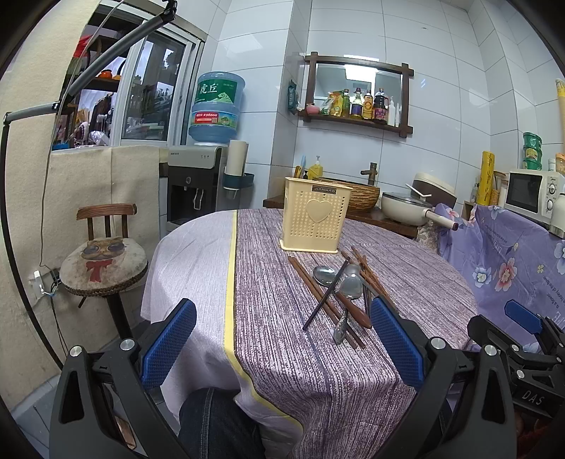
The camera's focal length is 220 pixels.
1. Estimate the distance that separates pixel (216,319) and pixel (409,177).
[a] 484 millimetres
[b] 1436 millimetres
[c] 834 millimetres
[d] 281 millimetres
b
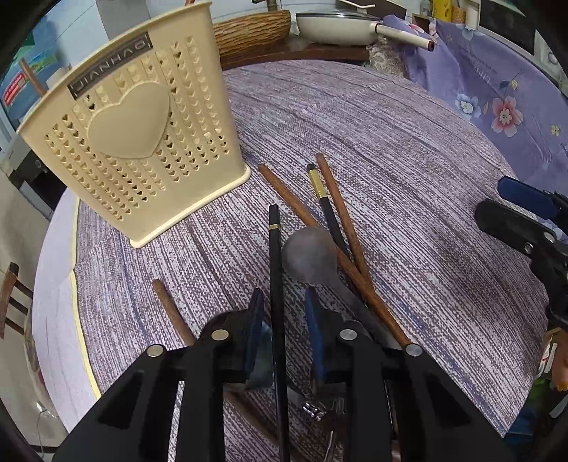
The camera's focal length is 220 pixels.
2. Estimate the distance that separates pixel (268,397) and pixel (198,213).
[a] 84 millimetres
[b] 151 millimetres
b
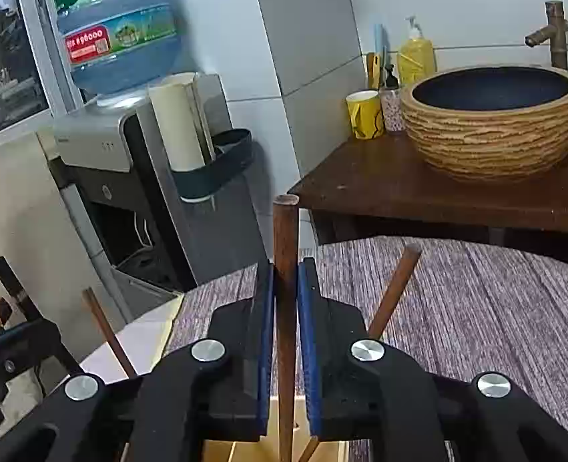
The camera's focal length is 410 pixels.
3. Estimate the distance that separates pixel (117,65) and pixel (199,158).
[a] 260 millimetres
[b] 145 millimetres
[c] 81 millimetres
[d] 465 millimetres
a
